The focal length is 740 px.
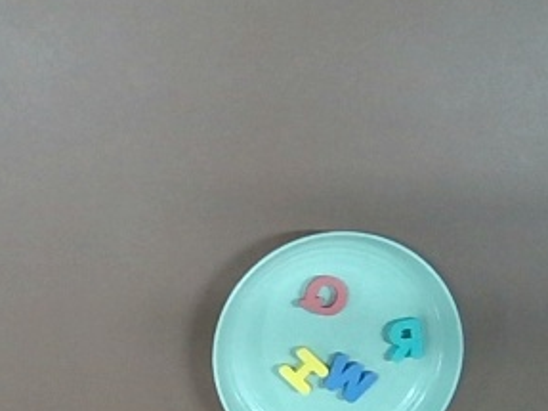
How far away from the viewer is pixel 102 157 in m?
0.57

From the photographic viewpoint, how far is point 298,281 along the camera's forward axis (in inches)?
23.82

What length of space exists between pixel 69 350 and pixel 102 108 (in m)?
0.20

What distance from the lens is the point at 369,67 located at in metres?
0.60

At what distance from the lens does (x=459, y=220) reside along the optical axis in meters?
0.62

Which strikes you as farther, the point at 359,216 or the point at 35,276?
the point at 359,216

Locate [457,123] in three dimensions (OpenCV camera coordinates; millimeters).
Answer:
(141, -63, 616)

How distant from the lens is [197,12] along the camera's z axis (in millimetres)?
575

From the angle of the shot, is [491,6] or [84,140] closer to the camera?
[84,140]

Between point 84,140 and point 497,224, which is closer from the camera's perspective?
point 84,140

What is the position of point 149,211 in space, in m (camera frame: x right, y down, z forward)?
(-0.099, 0.005, 0.584)

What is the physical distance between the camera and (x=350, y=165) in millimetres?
607

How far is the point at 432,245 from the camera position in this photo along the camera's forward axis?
624 millimetres

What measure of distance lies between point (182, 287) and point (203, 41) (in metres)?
0.19

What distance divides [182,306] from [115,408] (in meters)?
0.10

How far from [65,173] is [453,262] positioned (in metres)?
0.32

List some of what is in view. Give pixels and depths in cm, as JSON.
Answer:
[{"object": "mint plate", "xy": [338, 348], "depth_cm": 61.7}]

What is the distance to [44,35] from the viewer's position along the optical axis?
1.827 ft
